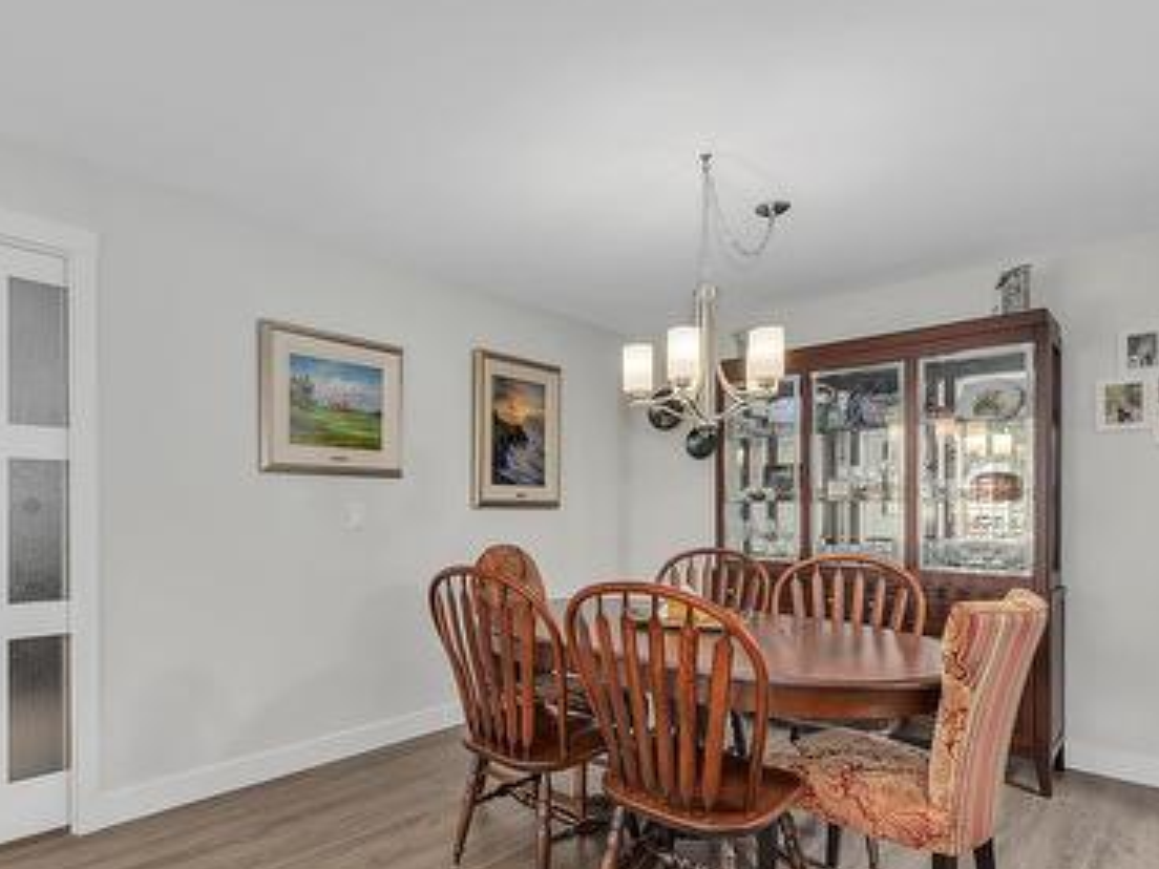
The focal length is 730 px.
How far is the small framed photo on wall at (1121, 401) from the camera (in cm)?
319.3
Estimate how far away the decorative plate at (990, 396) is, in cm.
327.1
